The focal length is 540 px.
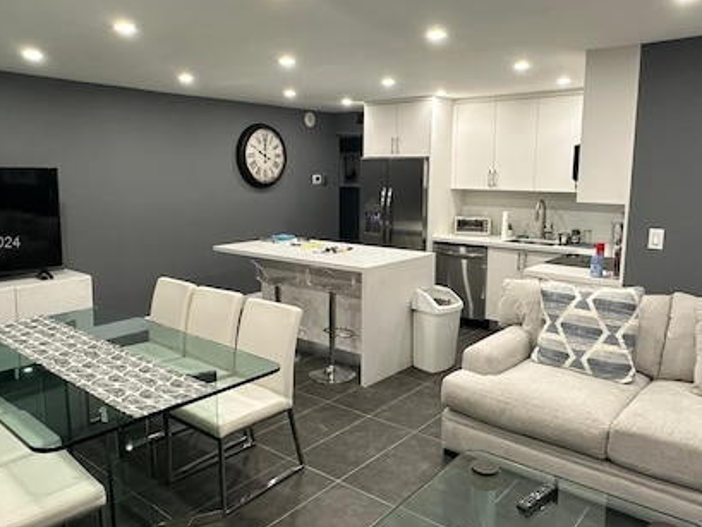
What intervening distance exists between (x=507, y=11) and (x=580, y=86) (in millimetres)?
2700

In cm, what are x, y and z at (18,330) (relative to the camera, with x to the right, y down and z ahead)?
(-189, 38, 306)

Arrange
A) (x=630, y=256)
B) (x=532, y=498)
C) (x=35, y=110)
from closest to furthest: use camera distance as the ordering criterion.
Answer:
(x=532, y=498), (x=630, y=256), (x=35, y=110)

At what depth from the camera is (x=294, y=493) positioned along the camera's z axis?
2.76 meters

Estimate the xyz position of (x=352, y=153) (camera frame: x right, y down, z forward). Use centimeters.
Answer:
(2, -152, 733)

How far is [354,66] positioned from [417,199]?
2.03 meters

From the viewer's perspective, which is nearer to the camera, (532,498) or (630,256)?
(532,498)

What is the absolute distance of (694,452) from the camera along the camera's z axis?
2.24 meters

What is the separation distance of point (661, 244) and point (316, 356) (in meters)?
2.83

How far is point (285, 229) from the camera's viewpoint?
22.3 ft

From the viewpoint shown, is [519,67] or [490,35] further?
[519,67]

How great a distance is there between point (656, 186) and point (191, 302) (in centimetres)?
310

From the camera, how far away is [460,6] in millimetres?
2647

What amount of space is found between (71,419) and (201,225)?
3971mm

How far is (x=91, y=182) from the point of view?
4940mm

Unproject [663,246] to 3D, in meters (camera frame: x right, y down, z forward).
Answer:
(2.06, -0.12, 3.54)

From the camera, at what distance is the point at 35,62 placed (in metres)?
3.99

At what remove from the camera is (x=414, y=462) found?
3049 mm

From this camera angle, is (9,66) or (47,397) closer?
(47,397)

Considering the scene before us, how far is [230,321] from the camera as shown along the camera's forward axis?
10.1 feet

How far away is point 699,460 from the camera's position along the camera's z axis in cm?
223

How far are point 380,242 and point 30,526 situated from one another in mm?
4702

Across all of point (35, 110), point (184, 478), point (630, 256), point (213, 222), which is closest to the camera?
point (184, 478)
